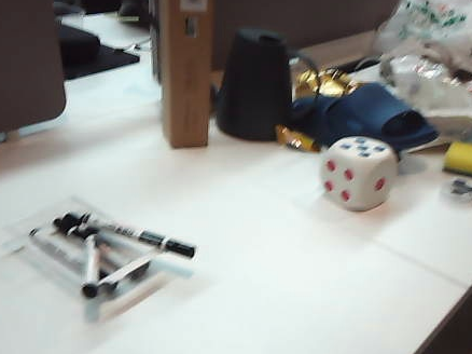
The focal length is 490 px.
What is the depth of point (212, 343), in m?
0.483
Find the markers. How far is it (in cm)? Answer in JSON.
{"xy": [123, 231], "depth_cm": 55.6}
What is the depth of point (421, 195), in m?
0.758
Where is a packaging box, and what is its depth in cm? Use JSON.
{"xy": [40, 229], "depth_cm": 61.3}
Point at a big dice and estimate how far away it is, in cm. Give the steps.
Pixel: (359, 173)
Edge pixels: (320, 174), (398, 174)
Span in pixels = 398 - 320 = 78 px
Actual span ≈ 11.1 cm
Depth = focal length * actual span / span in pixels = 490 * 11.1 / 78 = 69.7 cm
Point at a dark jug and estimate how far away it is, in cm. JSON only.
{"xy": [257, 83], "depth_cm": 84.1}
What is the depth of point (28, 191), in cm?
69.3
